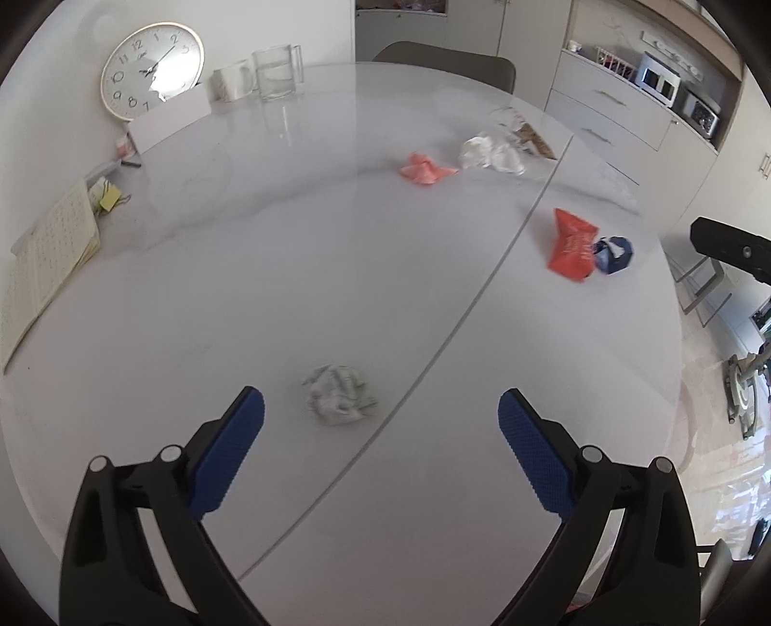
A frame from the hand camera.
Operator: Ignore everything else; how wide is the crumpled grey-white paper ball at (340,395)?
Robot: Approximately 3.7 cm.
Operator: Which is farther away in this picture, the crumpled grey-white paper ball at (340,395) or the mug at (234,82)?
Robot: The mug.
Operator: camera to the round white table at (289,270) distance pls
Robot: Approximately 23.3 cm.
